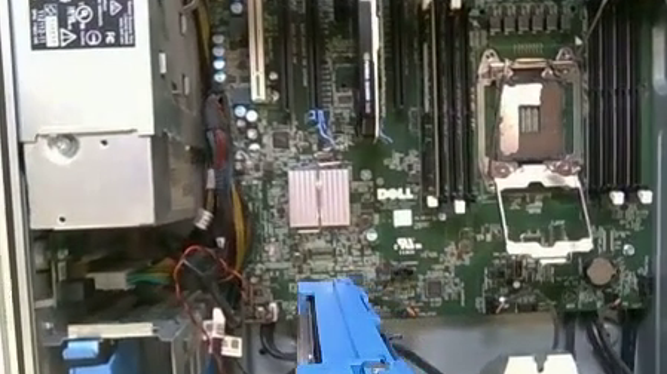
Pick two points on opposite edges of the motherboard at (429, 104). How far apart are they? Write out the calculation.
Actual size ≈ 31.1 cm
Opposite edges: (231, 111), (650, 97)
Apparent size = sqrt((650 - 231)^2 + (111 - 97)^2) = 419 px
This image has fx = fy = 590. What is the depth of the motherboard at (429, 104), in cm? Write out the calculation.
Distance from the camera = focal length * actual size / apparent size = 590 * 31.1 / 419 = 43.8 cm
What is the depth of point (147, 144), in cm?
29.1
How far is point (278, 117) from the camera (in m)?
0.434
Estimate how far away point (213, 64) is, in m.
0.429
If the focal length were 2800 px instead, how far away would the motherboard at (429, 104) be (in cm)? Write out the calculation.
Distance from the camera = focal length * actual size / apparent size = 2800 * 31.1 / 419 = 207.8 cm
